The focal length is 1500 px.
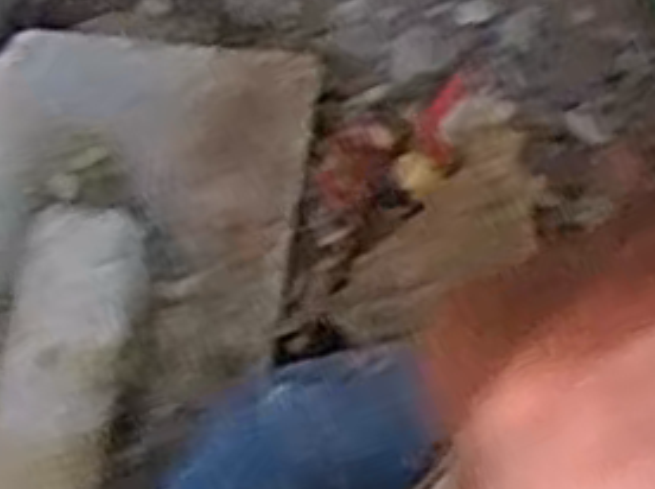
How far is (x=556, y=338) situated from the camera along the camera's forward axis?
19.5 cm

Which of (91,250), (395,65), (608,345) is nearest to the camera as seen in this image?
(608,345)

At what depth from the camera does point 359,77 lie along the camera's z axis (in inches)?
23.05

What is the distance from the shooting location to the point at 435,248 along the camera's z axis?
0.512 meters

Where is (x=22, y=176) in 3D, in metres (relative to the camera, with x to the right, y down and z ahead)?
(-0.103, -0.023, 0.510)

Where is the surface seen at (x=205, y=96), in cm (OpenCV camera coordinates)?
(-4.4, -5.3, 54.0)

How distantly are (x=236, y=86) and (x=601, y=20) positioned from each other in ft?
0.472

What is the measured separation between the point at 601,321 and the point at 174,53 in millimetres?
379

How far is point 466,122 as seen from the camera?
56.4cm

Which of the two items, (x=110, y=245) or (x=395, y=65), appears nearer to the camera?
(x=110, y=245)

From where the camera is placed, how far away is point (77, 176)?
51.1 centimetres

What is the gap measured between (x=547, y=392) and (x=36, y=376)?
25.0 cm

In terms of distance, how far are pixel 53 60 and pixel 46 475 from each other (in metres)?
0.188

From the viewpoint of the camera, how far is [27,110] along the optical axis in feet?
1.719

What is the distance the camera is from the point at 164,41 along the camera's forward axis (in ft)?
1.841

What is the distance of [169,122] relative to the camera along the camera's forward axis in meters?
0.531

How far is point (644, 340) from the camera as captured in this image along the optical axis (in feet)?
0.633

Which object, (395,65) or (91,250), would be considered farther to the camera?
(395,65)

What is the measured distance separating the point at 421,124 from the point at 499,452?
382mm

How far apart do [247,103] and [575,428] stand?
0.361m

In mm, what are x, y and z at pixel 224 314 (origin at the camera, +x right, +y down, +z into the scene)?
(-34, 23, 491)

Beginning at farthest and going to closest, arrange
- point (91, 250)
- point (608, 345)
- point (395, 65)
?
1. point (395, 65)
2. point (91, 250)
3. point (608, 345)
